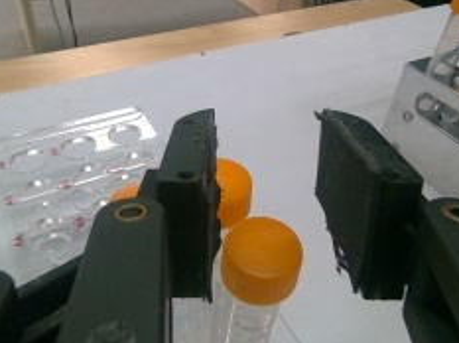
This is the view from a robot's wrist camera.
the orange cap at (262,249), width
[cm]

About 1.8 centimetres.

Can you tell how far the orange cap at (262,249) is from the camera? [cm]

About 10.0 centimetres.

